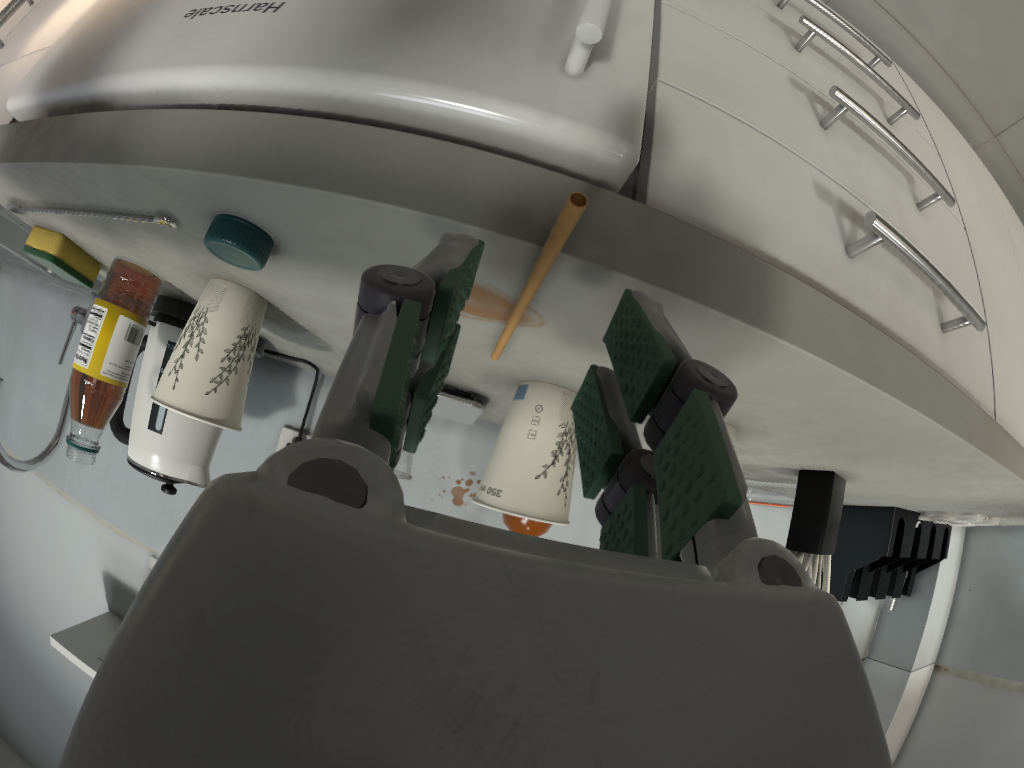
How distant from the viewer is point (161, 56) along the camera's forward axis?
14.5 cm

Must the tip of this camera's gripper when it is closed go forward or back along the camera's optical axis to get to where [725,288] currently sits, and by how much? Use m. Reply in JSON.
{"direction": "forward", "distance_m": 0.039}

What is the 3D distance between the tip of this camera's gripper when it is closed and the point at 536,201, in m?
0.071

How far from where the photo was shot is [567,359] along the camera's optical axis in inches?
11.11

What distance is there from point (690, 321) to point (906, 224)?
1.089ft

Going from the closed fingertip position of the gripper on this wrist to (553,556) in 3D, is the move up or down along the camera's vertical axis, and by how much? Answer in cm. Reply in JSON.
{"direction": "down", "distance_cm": 2.7}

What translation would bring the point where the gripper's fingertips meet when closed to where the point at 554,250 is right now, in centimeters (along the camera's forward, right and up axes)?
(1.6, 0.9, 3.8)

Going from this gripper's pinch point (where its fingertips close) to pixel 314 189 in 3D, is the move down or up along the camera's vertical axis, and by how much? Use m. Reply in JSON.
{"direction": "up", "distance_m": 0.069}

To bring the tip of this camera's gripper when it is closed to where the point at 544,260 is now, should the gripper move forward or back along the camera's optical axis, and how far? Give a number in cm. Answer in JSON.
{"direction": "forward", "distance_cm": 2.4}

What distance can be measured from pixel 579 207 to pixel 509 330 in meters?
0.124

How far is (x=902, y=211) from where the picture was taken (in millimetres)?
268

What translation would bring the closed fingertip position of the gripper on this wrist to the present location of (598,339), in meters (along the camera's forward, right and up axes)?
(0.104, 0.042, 0.016)

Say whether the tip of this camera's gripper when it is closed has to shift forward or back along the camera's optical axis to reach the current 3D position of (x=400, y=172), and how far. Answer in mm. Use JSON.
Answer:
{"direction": "forward", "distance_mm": 24}

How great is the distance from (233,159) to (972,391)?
603mm

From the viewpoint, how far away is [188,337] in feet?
0.878

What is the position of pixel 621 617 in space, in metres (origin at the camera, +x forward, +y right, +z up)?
(0.034, 0.010, -0.021)

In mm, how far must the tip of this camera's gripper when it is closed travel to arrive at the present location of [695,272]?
90

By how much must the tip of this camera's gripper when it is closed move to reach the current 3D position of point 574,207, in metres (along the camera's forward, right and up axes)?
(-0.011, 0.012, 0.043)

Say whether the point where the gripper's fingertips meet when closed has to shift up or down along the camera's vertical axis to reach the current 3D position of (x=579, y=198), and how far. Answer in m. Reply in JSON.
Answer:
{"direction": "up", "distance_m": 0.048}

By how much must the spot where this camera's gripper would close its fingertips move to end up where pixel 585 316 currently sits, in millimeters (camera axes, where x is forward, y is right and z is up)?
(78, 30, 25)
